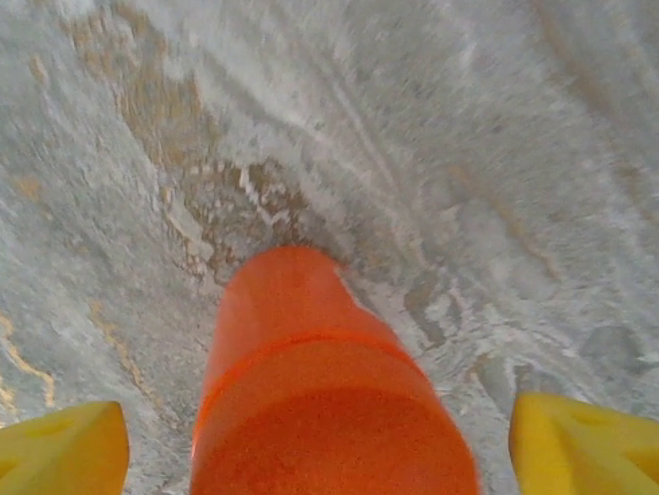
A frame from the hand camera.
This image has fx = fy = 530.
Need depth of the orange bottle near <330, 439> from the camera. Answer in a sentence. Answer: From the lens, the orange bottle near <330, 439> is about 3.3 inches away.
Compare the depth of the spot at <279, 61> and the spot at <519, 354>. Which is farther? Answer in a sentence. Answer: Of the spot at <279, 61> and the spot at <519, 354>, the more distant from the viewpoint is the spot at <519, 354>.
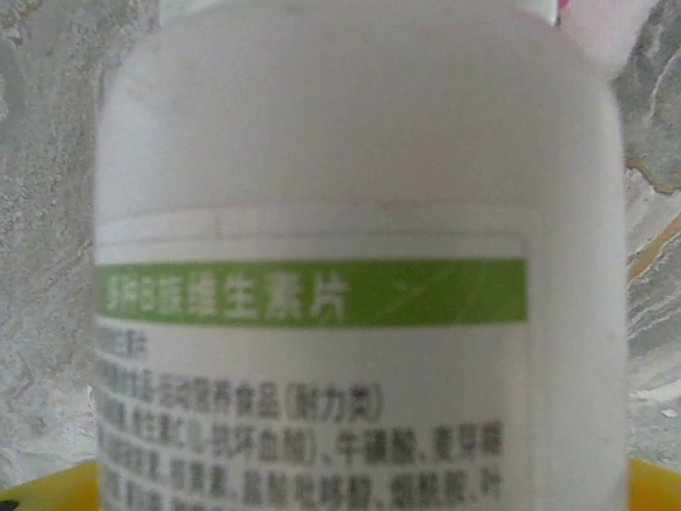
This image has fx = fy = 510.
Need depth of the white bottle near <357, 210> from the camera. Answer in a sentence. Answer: From the lens, the white bottle near <357, 210> is about 1.8 inches away.
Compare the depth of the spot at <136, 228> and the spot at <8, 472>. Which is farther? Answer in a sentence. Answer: Of the spot at <136, 228> and the spot at <8, 472>, the more distant from the viewpoint is the spot at <8, 472>.
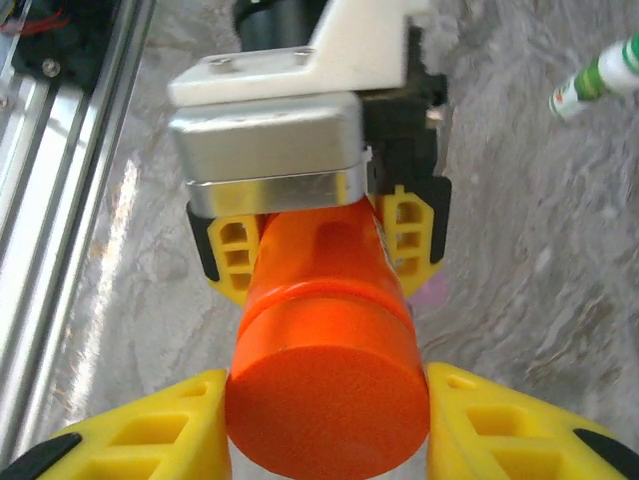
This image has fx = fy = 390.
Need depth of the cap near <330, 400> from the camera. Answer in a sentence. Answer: From the lens, the cap near <330, 400> is about 3.2 inches away.
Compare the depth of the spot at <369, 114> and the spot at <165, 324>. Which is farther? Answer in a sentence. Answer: Of the spot at <369, 114> and the spot at <165, 324>, the more distant from the viewpoint is the spot at <165, 324>.
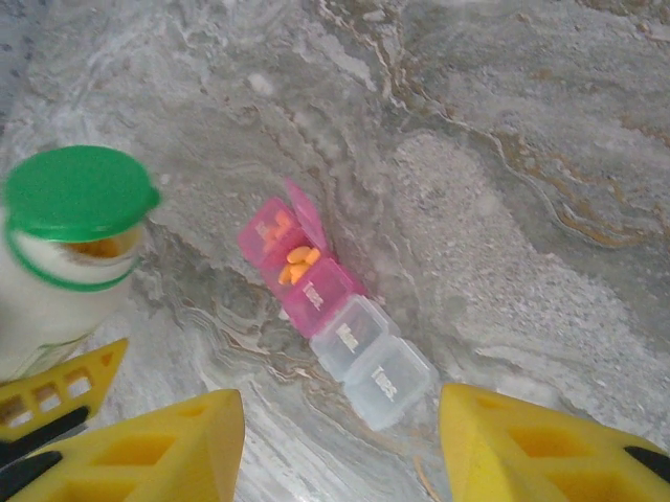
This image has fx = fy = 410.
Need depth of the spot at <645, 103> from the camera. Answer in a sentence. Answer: From the lens, the spot at <645, 103> is about 7.3 inches away.
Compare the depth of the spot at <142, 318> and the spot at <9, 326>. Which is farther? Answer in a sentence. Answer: Of the spot at <142, 318> and the spot at <9, 326>, the more distant from the viewpoint is the spot at <142, 318>.
